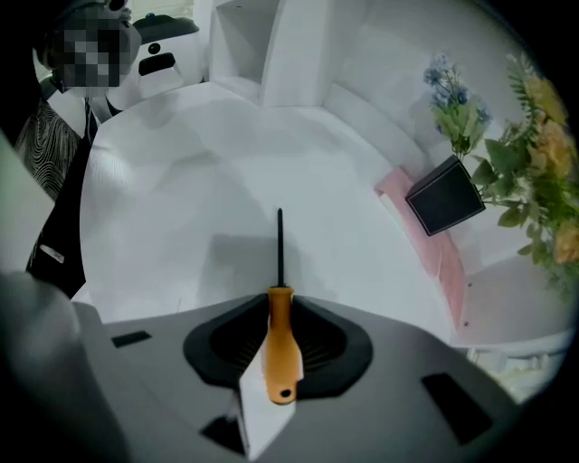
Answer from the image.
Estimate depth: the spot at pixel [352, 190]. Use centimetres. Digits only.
19.3
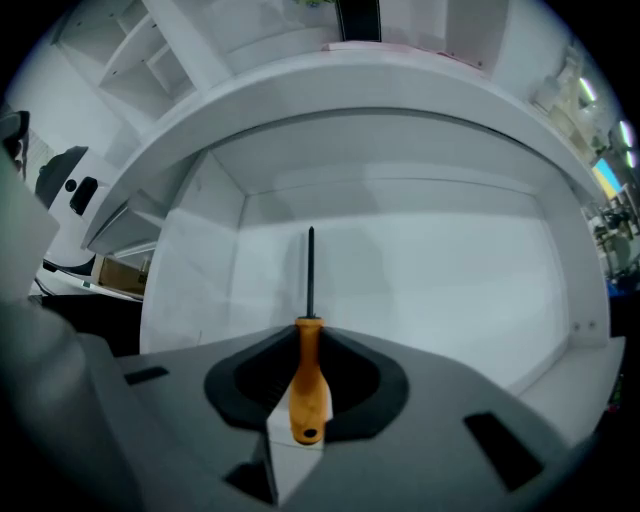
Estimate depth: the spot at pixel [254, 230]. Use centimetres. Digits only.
17.6
